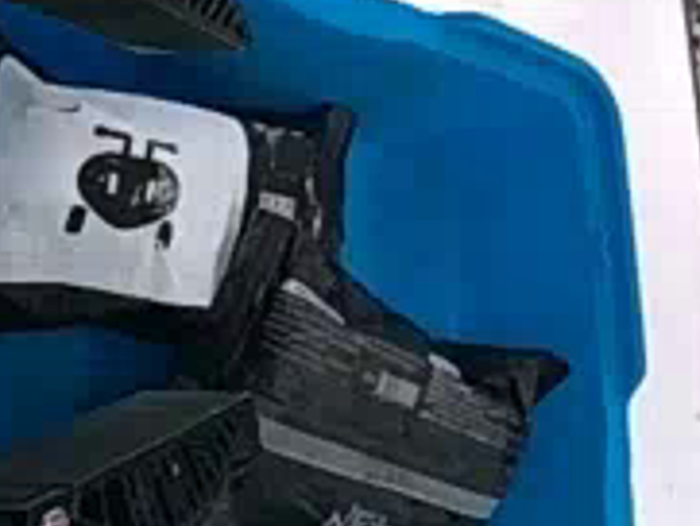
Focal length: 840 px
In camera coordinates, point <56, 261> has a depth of 221 millimetres.
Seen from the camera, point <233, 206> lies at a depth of 247 millimetres.
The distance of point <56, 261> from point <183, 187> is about 37 millimetres.
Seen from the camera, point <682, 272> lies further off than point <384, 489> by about 175 millimetres.
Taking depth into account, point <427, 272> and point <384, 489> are 95 millimetres apart.
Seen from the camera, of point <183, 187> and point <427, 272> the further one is point <427, 272>.
